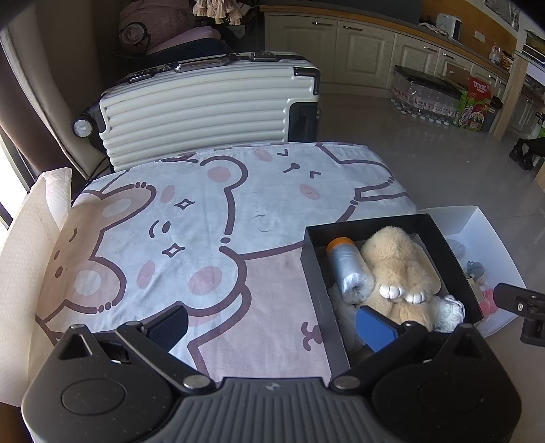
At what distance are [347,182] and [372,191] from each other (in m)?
0.051

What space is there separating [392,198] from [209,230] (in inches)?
13.46

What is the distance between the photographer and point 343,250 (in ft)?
1.026

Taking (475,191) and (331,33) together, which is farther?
(331,33)

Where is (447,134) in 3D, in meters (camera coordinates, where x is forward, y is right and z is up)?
(1.070, 0.986, 0.645)

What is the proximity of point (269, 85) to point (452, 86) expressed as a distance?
1.369 metres

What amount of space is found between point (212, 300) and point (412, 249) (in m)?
0.269

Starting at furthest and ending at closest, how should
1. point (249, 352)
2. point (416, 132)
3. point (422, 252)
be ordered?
point (416, 132), point (422, 252), point (249, 352)

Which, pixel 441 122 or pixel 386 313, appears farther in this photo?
pixel 441 122

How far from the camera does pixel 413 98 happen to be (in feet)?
3.382

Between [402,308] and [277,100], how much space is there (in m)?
0.449

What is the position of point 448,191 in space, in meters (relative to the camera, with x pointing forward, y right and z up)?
(0.758, 0.650, 0.212)

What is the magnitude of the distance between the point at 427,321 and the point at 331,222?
0.737 feet

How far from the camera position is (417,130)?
1041 mm

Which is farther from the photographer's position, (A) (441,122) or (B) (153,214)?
(A) (441,122)

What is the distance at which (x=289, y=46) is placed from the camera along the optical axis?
0.989 metres

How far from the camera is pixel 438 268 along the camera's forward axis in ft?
1.054

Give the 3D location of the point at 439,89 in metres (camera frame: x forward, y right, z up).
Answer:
(0.954, 0.912, 0.870)

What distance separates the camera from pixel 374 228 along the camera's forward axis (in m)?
0.339

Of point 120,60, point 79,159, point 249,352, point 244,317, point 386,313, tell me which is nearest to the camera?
point 386,313

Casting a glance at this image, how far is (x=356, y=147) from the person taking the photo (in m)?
0.545

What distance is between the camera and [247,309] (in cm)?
32.1

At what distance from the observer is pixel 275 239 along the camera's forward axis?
0.387 m
